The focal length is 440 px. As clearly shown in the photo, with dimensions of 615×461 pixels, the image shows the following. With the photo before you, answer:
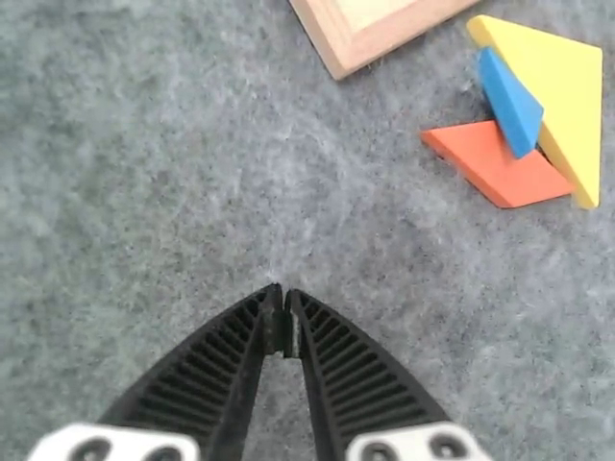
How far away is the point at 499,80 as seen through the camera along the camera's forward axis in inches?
6.40

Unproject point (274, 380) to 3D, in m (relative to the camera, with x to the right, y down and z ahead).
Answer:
(-0.009, 0.049, 0.139)

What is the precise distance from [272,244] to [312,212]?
1.8 centimetres

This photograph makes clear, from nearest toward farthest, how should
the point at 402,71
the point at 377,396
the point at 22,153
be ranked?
the point at 377,396, the point at 22,153, the point at 402,71

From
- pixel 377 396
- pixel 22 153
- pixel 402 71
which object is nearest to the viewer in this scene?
pixel 377 396

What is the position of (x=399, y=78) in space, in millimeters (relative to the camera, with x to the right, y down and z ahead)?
(35, -54, 160)

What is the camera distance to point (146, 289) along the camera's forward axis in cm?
12.6

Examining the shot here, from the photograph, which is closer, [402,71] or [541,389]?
[402,71]

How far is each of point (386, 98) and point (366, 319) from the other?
7.9 centimetres

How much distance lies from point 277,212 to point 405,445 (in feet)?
0.275

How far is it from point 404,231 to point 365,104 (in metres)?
0.048

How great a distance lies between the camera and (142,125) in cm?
12.7

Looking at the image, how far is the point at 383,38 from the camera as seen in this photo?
14.8 cm

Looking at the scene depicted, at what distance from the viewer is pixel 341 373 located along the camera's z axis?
9.3cm

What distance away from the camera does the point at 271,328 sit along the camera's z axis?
11.6 centimetres

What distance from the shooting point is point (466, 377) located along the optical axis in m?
0.167

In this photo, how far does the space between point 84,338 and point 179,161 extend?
2.20 inches

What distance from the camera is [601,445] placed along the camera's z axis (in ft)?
0.634

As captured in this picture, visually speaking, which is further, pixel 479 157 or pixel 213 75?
pixel 479 157

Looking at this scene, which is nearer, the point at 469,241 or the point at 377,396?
the point at 377,396

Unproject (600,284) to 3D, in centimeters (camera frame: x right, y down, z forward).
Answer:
(13.3, 2.6, 19.6)

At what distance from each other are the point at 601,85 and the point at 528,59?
4.3 cm

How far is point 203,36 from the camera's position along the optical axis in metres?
0.134
